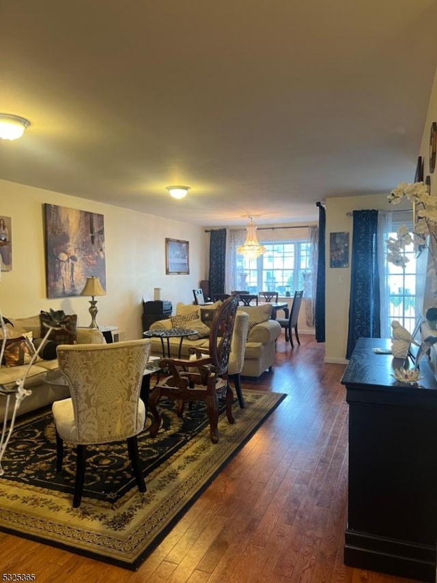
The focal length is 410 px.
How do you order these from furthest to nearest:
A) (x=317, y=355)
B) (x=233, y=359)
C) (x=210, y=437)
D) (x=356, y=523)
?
(x=317, y=355)
(x=233, y=359)
(x=210, y=437)
(x=356, y=523)

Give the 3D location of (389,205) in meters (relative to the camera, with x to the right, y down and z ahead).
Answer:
(2.40, -1.20, 5.71)

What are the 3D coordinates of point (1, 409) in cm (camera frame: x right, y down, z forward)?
(-187, 102, 351)

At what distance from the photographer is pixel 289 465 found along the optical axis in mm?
2857

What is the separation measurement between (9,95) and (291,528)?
297 cm

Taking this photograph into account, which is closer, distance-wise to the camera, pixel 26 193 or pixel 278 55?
pixel 278 55

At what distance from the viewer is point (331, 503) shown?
2.39 metres

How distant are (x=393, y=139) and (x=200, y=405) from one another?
9.92 ft

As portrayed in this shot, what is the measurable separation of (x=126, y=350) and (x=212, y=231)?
7429mm

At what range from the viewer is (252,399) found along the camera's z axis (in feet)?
14.3

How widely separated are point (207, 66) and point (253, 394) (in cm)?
336

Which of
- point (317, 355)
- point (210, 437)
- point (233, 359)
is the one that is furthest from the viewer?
point (317, 355)

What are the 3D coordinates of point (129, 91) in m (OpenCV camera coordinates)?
(-0.53, -1.19, 2.41)

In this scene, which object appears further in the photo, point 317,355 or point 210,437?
point 317,355

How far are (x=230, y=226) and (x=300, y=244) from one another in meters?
1.64

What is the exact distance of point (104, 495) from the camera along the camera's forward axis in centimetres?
247

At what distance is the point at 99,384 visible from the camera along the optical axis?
2.27 m

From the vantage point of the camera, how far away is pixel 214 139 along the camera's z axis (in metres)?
3.29

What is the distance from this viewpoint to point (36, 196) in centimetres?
511

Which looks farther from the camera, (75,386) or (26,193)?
(26,193)

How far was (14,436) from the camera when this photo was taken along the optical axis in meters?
3.39

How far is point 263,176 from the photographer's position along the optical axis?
15.1 ft

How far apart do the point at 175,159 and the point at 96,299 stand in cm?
303
